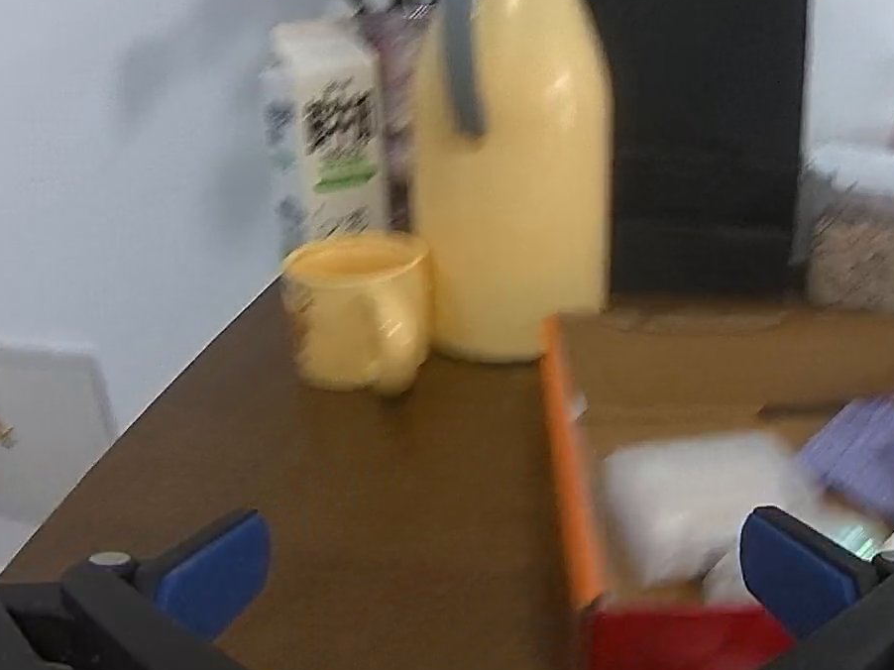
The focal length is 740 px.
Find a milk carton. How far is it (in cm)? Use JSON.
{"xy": [321, 78], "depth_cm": 52.6}
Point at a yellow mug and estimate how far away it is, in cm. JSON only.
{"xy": [354, 292], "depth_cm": 44.7}
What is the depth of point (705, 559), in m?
0.292
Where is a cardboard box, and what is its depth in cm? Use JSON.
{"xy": [623, 378], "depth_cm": 42.5}
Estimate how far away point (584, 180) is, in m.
0.486
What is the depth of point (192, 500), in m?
0.368
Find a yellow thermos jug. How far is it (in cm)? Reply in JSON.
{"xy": [508, 82], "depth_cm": 44.0}
